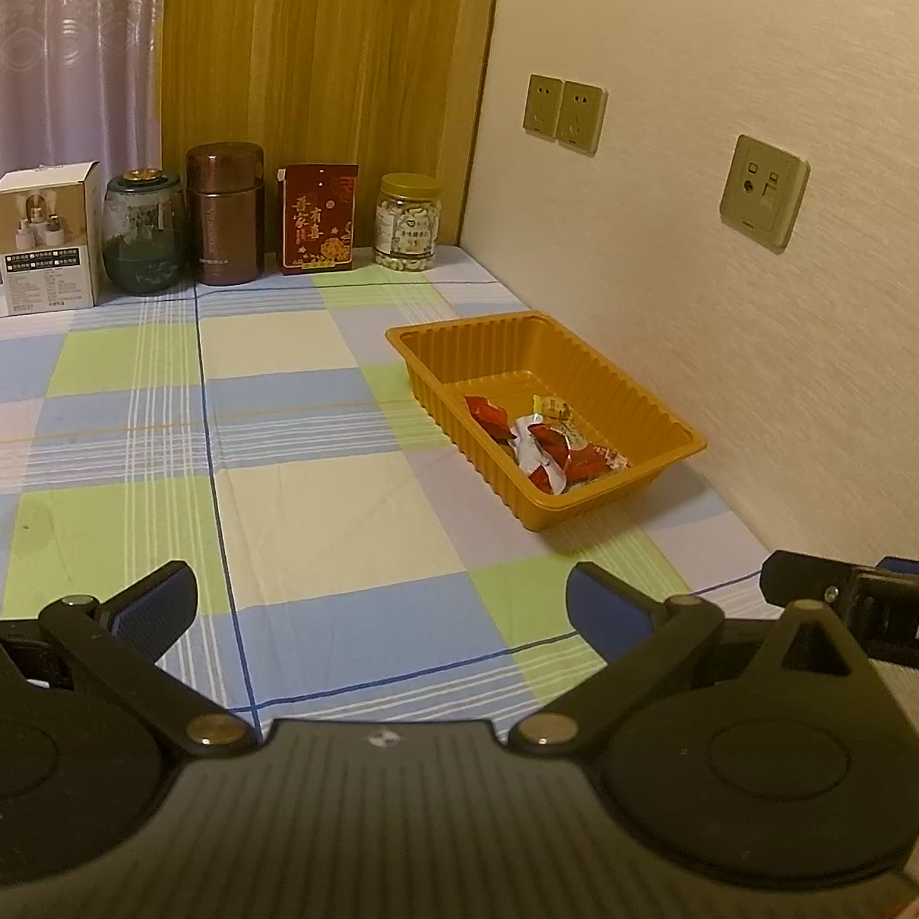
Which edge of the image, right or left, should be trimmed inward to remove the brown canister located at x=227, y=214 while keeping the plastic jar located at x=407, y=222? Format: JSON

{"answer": "left"}

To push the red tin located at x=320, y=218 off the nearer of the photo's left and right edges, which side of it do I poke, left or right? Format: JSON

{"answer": "right"}

